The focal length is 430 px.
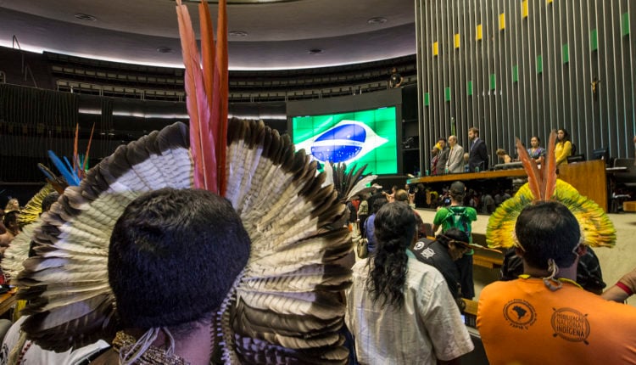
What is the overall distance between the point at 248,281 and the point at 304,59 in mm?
13701

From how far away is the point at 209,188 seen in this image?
2.17ft

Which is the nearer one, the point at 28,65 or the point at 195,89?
the point at 195,89

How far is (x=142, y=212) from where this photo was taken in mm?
526

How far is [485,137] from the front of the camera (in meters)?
8.91

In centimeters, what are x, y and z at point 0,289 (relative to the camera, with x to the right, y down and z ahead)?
(-211, 71, 287)

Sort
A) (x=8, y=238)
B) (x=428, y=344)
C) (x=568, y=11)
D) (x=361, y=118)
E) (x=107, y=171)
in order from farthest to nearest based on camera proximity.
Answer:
1. (x=361, y=118)
2. (x=568, y=11)
3. (x=8, y=238)
4. (x=428, y=344)
5. (x=107, y=171)

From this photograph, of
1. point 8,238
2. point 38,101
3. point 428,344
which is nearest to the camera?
point 428,344

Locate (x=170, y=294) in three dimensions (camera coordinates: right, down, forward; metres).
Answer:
(-0.18, 0.13, 0.52)

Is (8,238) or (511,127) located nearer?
(8,238)

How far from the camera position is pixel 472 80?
30.3 ft

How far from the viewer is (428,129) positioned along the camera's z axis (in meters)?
10.4

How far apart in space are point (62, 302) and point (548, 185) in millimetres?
1872

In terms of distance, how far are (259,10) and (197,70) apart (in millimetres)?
10182

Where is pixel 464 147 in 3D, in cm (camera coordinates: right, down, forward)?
(323, -78, 954)

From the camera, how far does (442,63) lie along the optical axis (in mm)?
9992

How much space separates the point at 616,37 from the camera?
6.48 metres

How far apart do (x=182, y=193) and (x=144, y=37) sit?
1251 centimetres

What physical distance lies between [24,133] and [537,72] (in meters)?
10.2

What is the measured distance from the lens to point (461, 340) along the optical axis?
1573 mm

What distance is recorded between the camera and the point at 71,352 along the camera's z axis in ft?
3.26

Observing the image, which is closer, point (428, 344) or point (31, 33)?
point (428, 344)

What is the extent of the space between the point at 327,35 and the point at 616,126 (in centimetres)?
751
